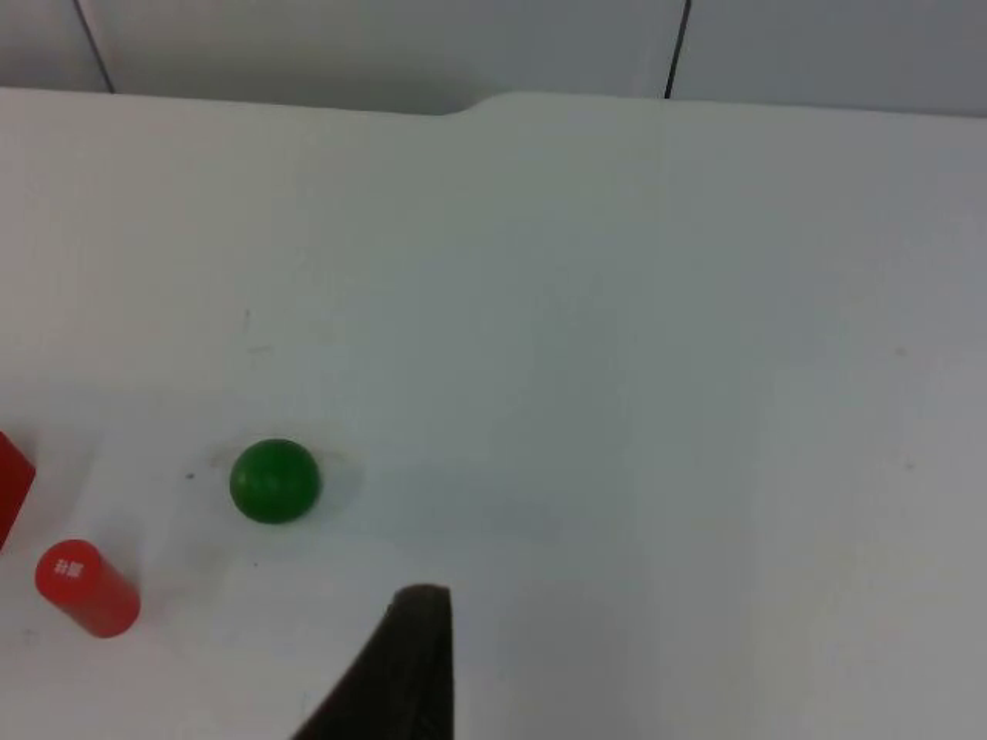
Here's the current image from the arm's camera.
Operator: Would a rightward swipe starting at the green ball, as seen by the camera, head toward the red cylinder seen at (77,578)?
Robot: No.
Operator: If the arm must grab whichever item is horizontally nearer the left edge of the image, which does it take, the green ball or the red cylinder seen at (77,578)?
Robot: The red cylinder.
